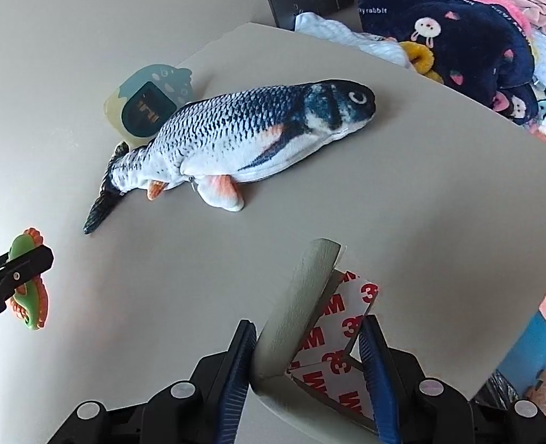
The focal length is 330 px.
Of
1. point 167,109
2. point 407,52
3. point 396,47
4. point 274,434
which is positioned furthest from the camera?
point 407,52

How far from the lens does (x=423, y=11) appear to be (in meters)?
0.369

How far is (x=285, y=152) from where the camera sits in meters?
0.213

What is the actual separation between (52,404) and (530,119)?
0.701 metres

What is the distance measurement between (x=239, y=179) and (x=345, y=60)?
0.185 meters

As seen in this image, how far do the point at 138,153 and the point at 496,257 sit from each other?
11.42 inches

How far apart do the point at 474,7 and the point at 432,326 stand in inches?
18.26

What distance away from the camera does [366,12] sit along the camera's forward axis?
1.469ft

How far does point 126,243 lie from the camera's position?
256mm

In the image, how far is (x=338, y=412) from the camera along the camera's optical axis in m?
0.089

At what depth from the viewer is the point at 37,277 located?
18.9 cm

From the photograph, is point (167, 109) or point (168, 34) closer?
point (167, 109)

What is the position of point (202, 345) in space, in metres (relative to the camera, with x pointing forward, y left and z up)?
(0.188, 0.045, -0.076)

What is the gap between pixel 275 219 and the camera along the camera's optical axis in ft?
0.724

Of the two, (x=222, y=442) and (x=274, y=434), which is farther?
(x=274, y=434)

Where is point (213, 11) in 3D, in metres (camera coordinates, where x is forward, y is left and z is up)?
(0.402, 0.096, 0.310)

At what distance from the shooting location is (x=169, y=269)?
22.6 centimetres

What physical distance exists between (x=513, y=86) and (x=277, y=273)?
0.434 meters

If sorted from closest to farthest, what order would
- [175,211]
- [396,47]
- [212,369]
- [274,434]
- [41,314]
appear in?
[212,369] → [274,434] → [41,314] → [175,211] → [396,47]

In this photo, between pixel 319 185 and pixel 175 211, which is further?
pixel 175 211

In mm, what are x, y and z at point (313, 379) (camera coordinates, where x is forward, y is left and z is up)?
(101, -13, -53)

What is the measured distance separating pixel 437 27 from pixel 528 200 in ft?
1.056

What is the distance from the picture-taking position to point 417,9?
0.376 m
